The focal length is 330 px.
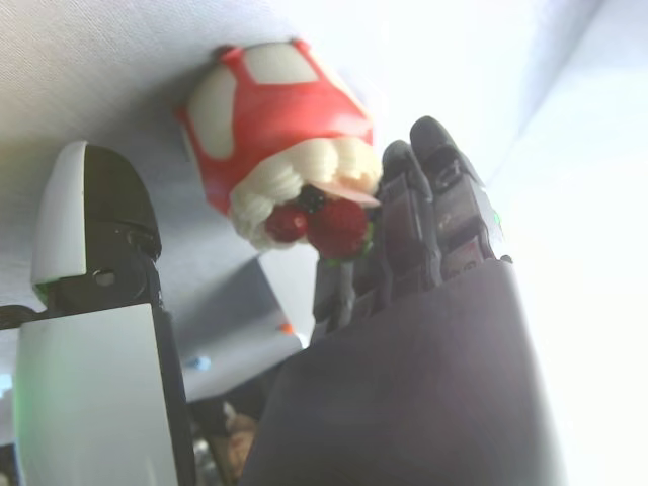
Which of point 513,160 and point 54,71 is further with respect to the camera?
point 513,160

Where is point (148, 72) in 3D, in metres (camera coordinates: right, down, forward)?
(-0.058, -0.055, 0.097)

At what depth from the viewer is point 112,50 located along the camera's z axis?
8.7 centimetres

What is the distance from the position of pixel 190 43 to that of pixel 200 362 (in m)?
0.393

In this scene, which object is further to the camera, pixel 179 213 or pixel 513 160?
pixel 513 160

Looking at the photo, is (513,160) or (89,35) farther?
(513,160)

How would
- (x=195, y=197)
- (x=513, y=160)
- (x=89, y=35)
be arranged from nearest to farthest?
(x=89, y=35) → (x=195, y=197) → (x=513, y=160)

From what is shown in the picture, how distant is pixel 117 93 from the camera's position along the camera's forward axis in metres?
0.097

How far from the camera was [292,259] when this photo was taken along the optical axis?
23.8 centimetres

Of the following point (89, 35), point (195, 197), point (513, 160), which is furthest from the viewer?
point (513, 160)

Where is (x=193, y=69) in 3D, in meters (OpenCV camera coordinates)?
(-0.048, -0.059, 0.103)

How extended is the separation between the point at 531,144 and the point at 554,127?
2.9cm

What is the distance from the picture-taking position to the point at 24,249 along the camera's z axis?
129 mm

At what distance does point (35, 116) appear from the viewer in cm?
9.1

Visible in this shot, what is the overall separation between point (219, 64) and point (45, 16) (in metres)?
0.043

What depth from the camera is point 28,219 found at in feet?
0.387

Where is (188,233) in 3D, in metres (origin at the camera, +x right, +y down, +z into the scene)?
(-0.083, -0.013, 0.175)

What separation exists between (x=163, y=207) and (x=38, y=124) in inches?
2.28

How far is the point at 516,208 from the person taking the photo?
36.2cm

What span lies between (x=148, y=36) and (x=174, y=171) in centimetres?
5.4

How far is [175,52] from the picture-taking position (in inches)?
3.77

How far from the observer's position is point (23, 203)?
0.111m
